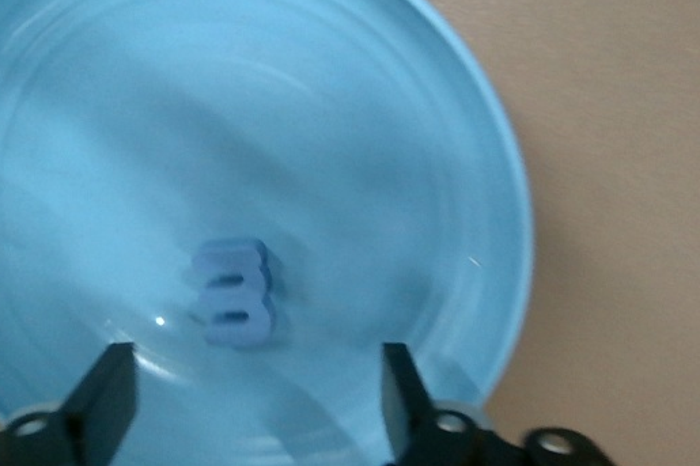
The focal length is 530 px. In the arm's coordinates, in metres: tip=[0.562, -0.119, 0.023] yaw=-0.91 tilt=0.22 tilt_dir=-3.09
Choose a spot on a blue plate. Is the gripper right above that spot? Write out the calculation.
Blue plate: at (173, 76)
Spot straight below the gripper: (265, 336)
Gap right in the image ≈ -0.028 m
Gap up in the image ≈ 0.086 m
Image right, in the arm's axes = (cos(yaw), sin(yaw)) = (cos(-0.91), sin(-0.91)) = (0.614, -0.790)
Image up, in the arm's axes = (-sin(yaw), cos(yaw)) = (0.790, 0.614)
Move = gap right × image right + gap up × image up = -0.028 × (0.614, -0.790) + 0.086 × (0.790, 0.614) = (0.051, 0.075) m
Target = tip + move = (0.562, -0.119) + (0.051, 0.075) = (0.613, -0.044) m
Length of the move = √(0.051² + 0.075²) = 0.091 m
Lined up (within 0.02 m)? 0.091 ≥ 0.02, so no
